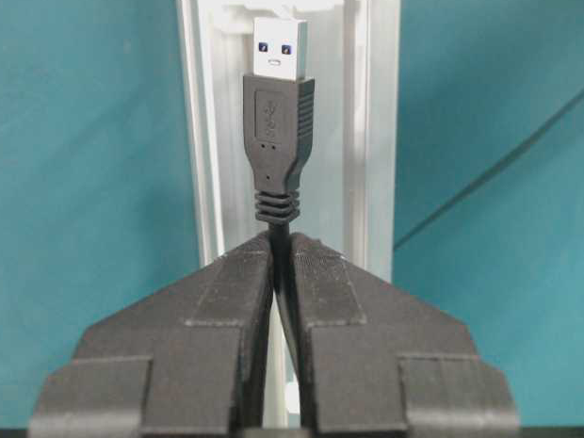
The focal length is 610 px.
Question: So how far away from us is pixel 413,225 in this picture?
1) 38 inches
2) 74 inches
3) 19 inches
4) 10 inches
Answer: 4

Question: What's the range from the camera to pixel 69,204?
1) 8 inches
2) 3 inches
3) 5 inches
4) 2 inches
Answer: 1

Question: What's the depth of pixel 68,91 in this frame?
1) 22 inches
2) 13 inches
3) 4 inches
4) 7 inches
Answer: 4

